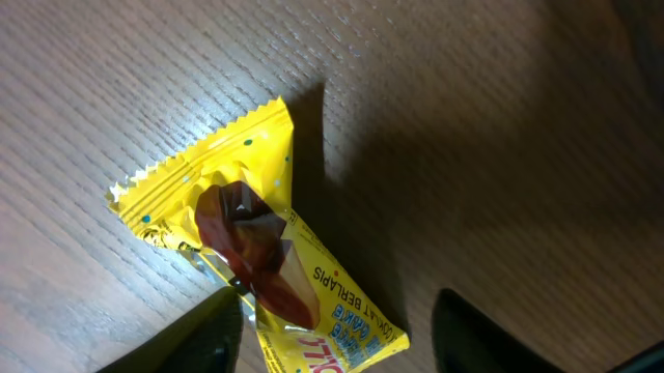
Operator: Determine the left-right offset of the yellow Apollo cake packet from the fingertips. [centimeters]
Robot: left by 3.4 centimetres
Operator: Measure how far the yellow Apollo cake packet sits above or below the gripper's centerline in the wrist view. [centimeters]
Robot: up by 2.8 centimetres
Operator: Estimate depth: the yellow Apollo cake packet. [centimeters]
Robot: around 9.1 centimetres
